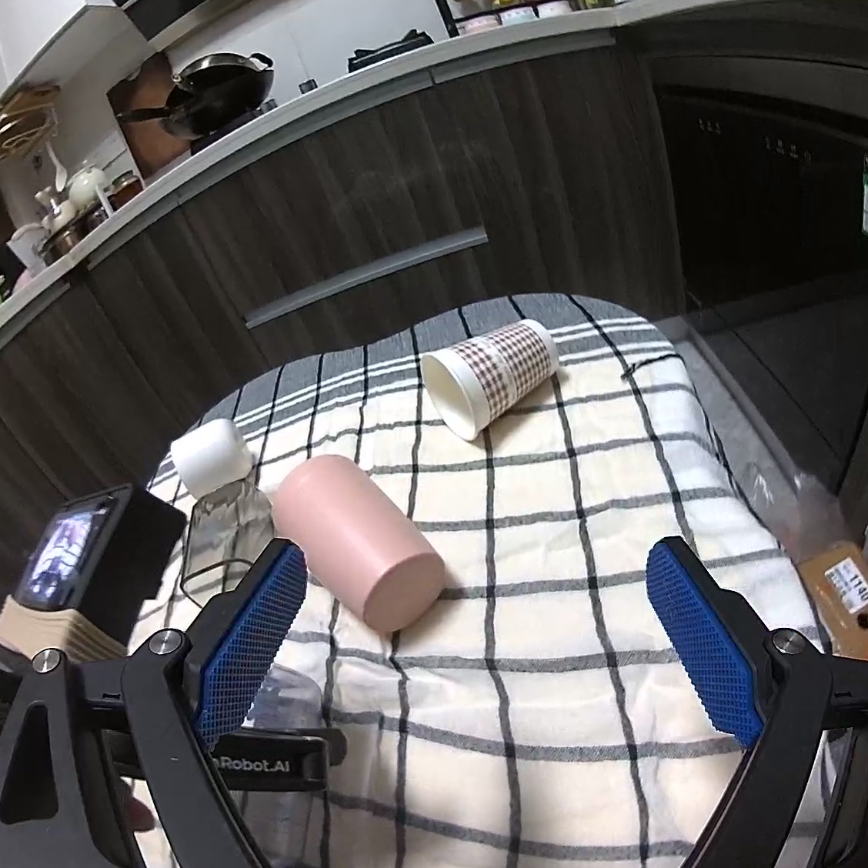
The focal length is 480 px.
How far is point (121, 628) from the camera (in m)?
0.100
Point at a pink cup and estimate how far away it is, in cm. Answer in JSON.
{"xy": [363, 550], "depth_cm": 24.4}
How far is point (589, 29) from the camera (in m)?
0.658
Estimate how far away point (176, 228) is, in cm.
85.0
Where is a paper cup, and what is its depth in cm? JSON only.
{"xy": [475, 380], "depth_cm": 33.6}
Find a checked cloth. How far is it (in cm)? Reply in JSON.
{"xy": [530, 734], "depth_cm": 19.3}
